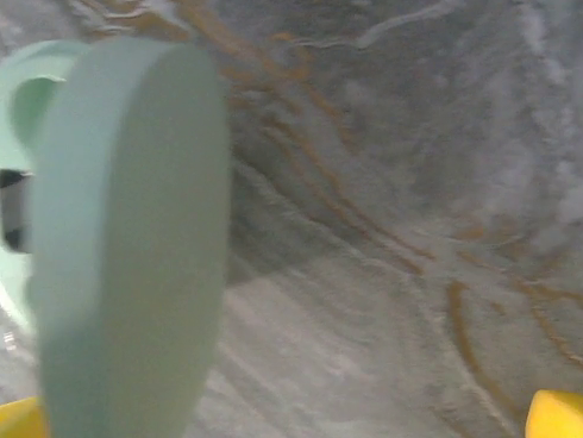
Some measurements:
> Work out how far the point at 461,120 is from the camera's viewpoint. Give it in centimetres. Roughly is fine.
around 9cm
> How far does the point at 356,17 lie from the point of view of this shot in centimetres? Roughly is fine.
around 8cm
> What depth would a depth sensor at the camera report for the point at 263,56 in centimetres? Roughly is fine.
around 9cm
> the depth at the point at 470,82 in centimetres? Roughly is fine.
around 8cm
